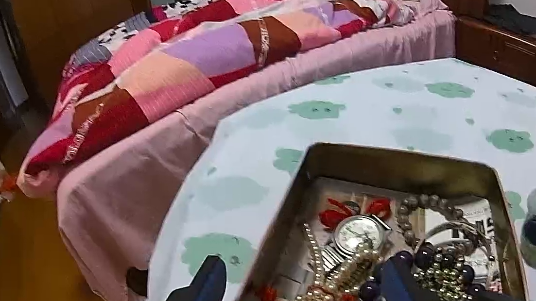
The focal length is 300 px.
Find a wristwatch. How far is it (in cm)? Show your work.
Pixel: (357, 229)
Edges: (321, 251), (386, 223)
Size in the image = √((386 − 321)² + (251 − 223)²) = 71 px
Real size ≈ 4.9 cm
Distance from the camera = focal length × real size ÷ size in the image = 300 × 4.9 ÷ 71 = 20.7 cm
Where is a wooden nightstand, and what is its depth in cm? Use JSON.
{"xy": [484, 44], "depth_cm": 125.1}
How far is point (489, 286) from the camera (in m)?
0.160
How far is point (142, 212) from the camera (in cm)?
71.1
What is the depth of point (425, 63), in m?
0.422
